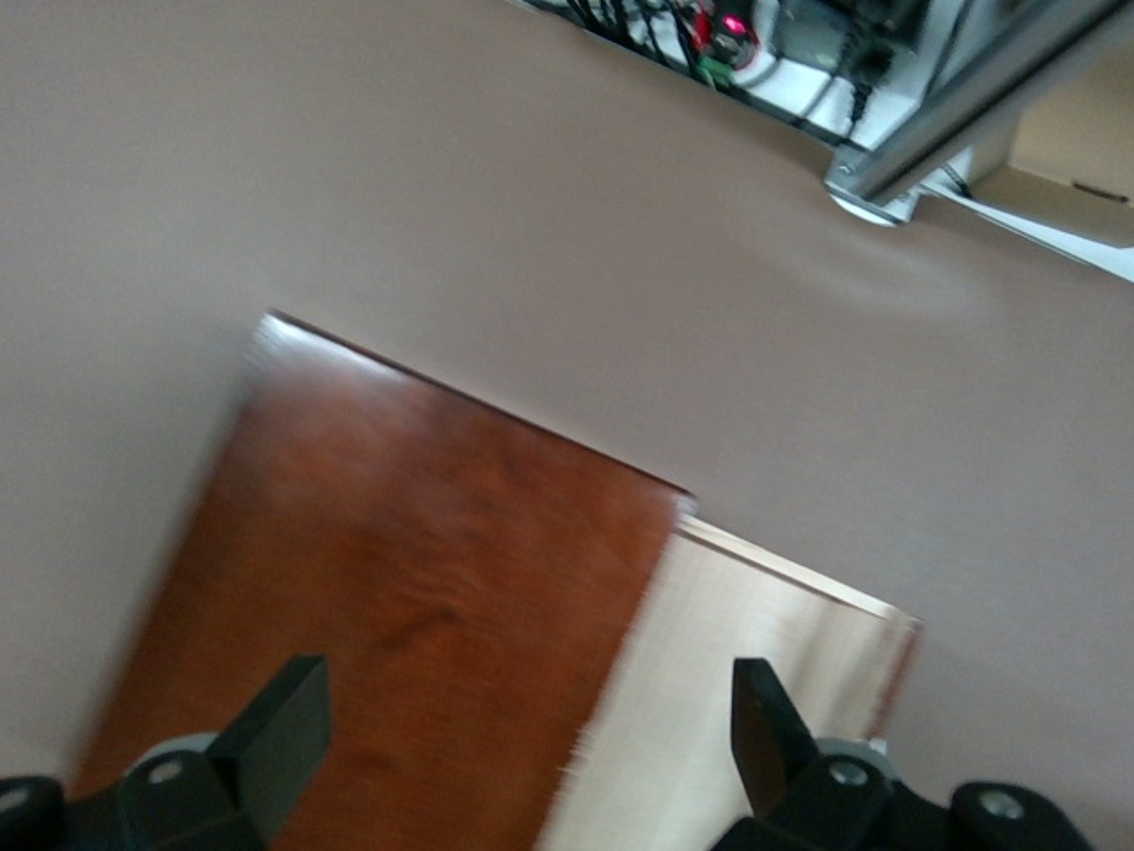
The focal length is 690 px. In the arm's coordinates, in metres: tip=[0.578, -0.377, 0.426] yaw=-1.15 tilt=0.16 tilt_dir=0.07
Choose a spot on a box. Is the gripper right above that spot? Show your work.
Box: pixel (408, 585)
Where the gripper would land: (534, 569)
Gap right in the image: about -0.069 m
Gap up in the image: about -0.007 m
Image right, in the arm's axes = (cos(yaw), sin(yaw)) = (cos(-1.15), sin(-1.15)) = (0.408, -0.913)
Image up, in the arm's axes = (-sin(yaw), cos(yaw)) = (0.913, 0.408)
Move = gap right * image right + gap up * image up = -0.069 * (0.408, -0.913) + (-0.007) * (0.913, 0.408) = (-0.035, 0.060) m
Target = tip + move = (0.578, -0.377) + (-0.035, 0.060) = (0.543, -0.317) m
Length of the move = sqrt((-0.035)^2 + 0.060^2) = 0.069 m
Lined up (within 0.02 m)? 0.069 >= 0.02, so no
